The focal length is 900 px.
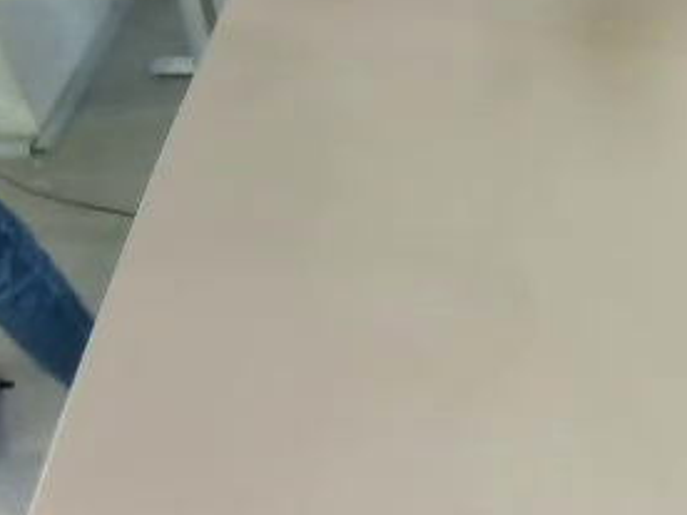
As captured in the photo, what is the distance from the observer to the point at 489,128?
848 millimetres

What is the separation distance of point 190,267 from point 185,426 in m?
0.159

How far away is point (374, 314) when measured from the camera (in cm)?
71.8

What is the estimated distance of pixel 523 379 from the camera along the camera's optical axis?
66.4 centimetres

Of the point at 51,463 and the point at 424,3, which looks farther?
the point at 424,3

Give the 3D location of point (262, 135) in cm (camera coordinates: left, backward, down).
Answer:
(7.9, -87.4, -11.9)

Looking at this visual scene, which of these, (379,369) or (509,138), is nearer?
(379,369)

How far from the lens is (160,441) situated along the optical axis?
0.660m

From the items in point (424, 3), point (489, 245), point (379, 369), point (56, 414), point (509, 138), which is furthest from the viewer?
point (56, 414)

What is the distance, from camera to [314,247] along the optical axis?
2.527ft

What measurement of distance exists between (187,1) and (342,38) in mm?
660

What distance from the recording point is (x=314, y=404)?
2.197ft

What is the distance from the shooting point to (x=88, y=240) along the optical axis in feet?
6.893

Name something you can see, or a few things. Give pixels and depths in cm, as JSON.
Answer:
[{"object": "bare tan table", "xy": [499, 250], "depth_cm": 74.9}]

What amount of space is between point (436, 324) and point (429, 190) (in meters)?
0.151

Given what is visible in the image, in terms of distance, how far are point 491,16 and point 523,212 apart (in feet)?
0.997

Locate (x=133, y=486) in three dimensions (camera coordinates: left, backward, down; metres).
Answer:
(0.156, -0.638, 0.167)

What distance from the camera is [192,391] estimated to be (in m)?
0.688
